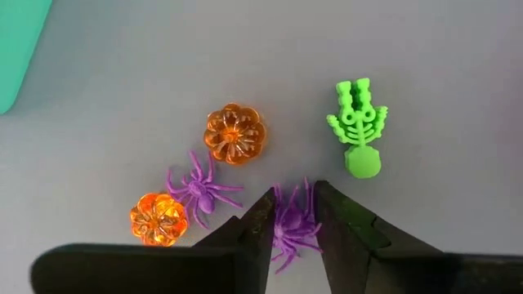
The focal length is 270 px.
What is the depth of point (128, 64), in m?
0.107
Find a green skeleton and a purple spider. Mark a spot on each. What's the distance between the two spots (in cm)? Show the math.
Green skeleton: at (358, 122), depth ≈ 9.0 cm
Purple spider: at (292, 229), depth ≈ 10.5 cm
Offset across the image ≈ 4.5 cm
Depth offset = 10.5 - 9.0 = 1.5 cm
Straight-line distance = sqrt(offset across the image^2 + depth offset^2) = sqrt(4.5^2 + 1.5^2) = 4.7 cm
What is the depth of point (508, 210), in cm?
9.7
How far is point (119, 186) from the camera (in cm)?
11.9
